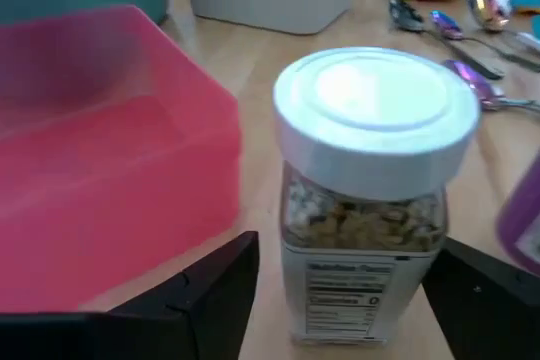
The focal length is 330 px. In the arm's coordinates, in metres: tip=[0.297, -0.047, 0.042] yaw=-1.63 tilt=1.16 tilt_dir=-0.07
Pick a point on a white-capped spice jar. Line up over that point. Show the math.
White-capped spice jar: pixel (367, 190)
Where the gripper would land: (334, 240)
Gap right in the image: about 0.001 m
Gap up in the image: about -0.020 m (measured in the arm's xy plane; from this camera angle, the point appears above the landing spot)
Image right, in the arm's axes = (cos(yaw), sin(yaw)) = (cos(-1.63), sin(-1.63)) = (-0.059, -0.998)
Image up, in the arm's axes = (-sin(yaw), cos(yaw)) = (0.998, -0.059)
Move = gap right * image right + gap up * image up = 0.001 * (-0.059, -0.998) + (-0.020) * (0.998, -0.059) = (-0.020, 0.000) m
New position = tip + move = (0.297, -0.047) + (-0.020, 0.000) = (0.277, -0.047) m
Length of the move = sqrt((-0.020)^2 + 0.000^2) = 0.02000 m
Already lined up (within 0.02 m)? 0.02000 >= 0.02, so no
